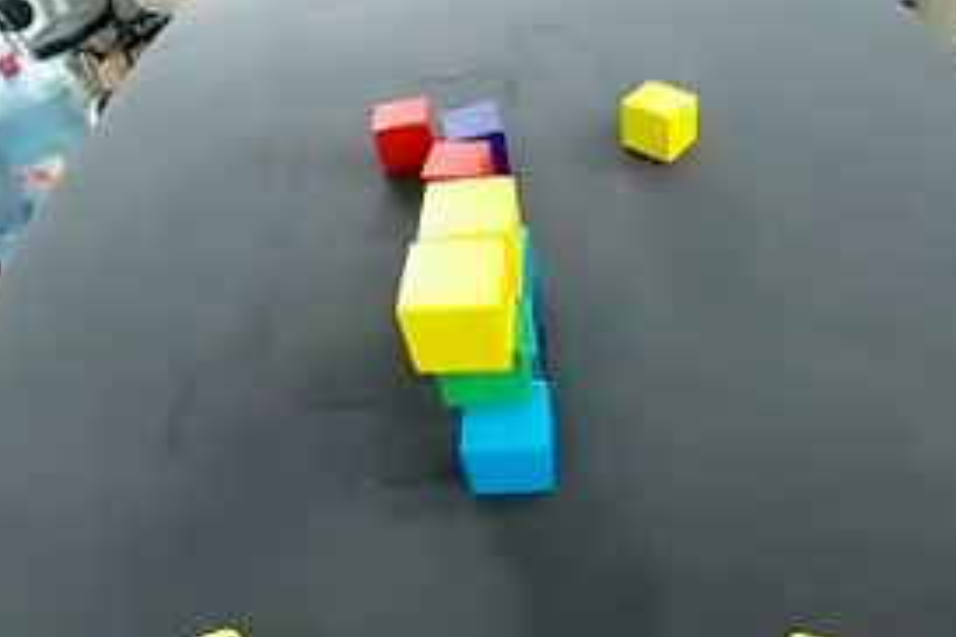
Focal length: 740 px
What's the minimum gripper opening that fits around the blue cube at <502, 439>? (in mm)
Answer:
Looks like 31 millimeters.
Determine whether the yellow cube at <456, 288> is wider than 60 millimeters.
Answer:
no
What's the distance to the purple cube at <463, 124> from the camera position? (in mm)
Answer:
Approximately 374 millimeters.
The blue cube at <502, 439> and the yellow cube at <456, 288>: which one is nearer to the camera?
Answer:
The yellow cube, by the look of it.
